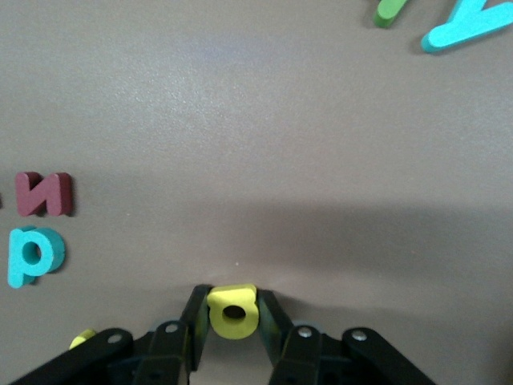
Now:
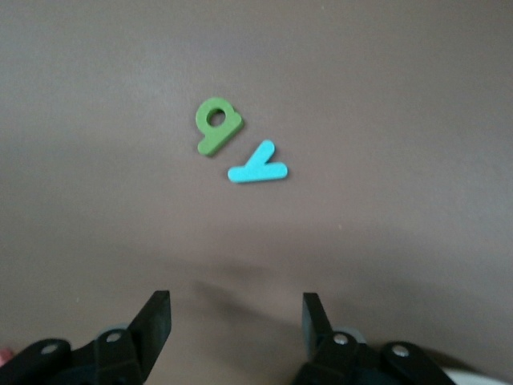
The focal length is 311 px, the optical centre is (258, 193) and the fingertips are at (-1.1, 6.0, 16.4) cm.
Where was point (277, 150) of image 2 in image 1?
out of view
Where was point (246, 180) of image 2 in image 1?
[454, 42]
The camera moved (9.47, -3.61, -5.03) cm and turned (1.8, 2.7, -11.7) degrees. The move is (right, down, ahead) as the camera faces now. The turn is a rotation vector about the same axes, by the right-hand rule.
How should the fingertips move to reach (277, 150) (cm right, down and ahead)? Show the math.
In image 1: out of view, so can't triangulate
Depth: about 19.0 cm
Right of the camera = (x - centre x) * depth / focal length = (277 - 258) * 19.0 / 311 = 1.2 cm
Down from the camera = (y - centre y) * depth / focal length = (150 - 193) * 19.0 / 311 = -2.6 cm
Offset = (right, down, depth) - fingertips = (1.2, -2.6, 19.0) - (-1.1, 6.0, 16.4) = (2.3, -8.6, 2.6) cm
Between the fingers? no
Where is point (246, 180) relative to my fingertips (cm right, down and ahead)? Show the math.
In image 1: (454, 42)
Lens distortion: small
Corrected for the turn = (454, 42) rotated by (-1.8, -2.7, 11.7) degrees = (456, 97)
Parallax in x = 456 - 246 = 210 px
Pixels from centre = 456 - 258 = 198 px
Depth = (focal length * move right - pixels from centre * move ahead) / parallax = (311 * 9.47 - 198 * (-5.03)) / 210 = (2945.17 - (-995.94)) / 210 = 3941.11 / 210 = 18.8 cm
Right of the camera = (x - centre x) * depth / focal length = (246 - 258) * 18.8 / 311 = -0.7 cm
Down from the camera = (y - centre y) * depth / focal length = (180 - 193) * 18.8 / 311 = -0.8 cm
Offset = (right, down, depth) - fingertips = (-0.7, -0.8, 18.8) - (-1.1, 6.0, 16.4) = (0.4, -6.8, 2.4) cm
Between the fingers? no
